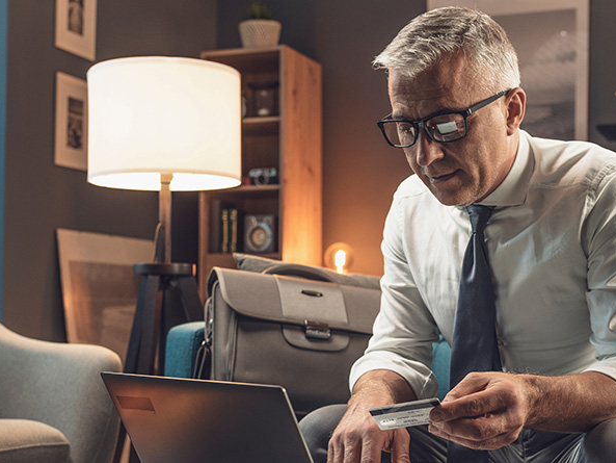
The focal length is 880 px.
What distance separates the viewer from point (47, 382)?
2.22 m

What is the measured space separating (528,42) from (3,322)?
2615 millimetres

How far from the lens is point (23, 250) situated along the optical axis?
3185mm

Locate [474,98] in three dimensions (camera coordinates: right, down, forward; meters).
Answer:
(0.24, -0.20, 1.29)

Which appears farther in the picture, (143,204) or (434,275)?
(143,204)

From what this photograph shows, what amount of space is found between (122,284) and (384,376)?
2.47 metres

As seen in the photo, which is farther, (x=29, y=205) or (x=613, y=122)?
(x=613, y=122)

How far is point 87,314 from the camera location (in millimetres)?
3484

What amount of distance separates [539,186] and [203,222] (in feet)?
9.56

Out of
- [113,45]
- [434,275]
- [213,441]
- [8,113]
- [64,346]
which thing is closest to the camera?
[213,441]

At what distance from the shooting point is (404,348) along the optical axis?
1518 mm

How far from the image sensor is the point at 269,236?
13.4 feet

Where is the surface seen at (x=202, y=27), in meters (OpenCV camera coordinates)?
(-0.54, -1.04, 4.55)

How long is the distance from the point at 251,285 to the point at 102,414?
0.49 m

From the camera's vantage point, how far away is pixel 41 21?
3309 mm

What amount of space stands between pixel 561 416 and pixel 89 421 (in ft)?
4.45

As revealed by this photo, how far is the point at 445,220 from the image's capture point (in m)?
1.49

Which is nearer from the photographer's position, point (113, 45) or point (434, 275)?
point (434, 275)

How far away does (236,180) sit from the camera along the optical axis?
270cm

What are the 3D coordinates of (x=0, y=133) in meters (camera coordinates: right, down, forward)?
(-1.06, -0.34, 3.10)

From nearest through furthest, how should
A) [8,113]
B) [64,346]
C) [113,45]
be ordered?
[64,346], [8,113], [113,45]

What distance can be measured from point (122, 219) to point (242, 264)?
1628 mm

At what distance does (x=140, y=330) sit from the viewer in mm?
2605
